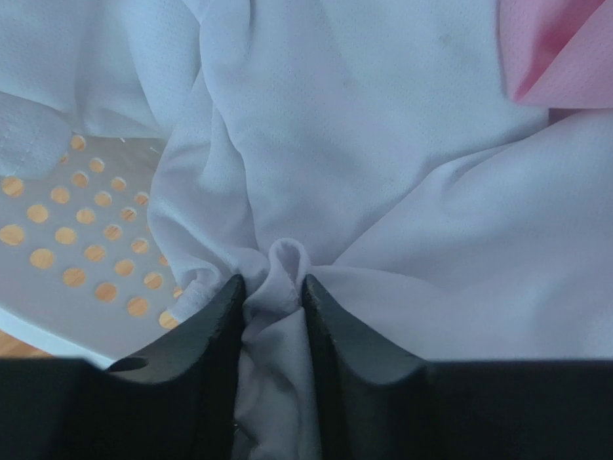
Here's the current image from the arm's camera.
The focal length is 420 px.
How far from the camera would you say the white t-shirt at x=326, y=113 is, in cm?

14.2 cm from the camera.

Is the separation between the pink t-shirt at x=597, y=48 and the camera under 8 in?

yes

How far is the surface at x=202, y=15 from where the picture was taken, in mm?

130 mm, roughly.

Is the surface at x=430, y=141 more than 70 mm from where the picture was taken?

yes

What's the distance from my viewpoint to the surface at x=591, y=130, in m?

0.133 m, roughly.

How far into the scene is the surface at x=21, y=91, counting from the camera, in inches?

4.2 in from the camera.

